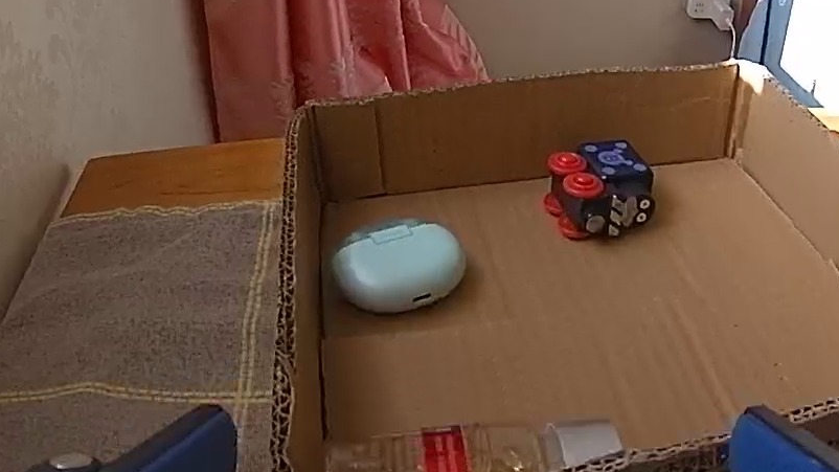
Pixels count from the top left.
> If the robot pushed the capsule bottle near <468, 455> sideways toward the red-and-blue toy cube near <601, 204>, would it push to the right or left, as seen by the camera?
right
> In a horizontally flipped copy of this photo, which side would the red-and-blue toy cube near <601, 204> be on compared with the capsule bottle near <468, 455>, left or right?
left
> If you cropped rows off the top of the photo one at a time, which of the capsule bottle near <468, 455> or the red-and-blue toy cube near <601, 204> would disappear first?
the red-and-blue toy cube
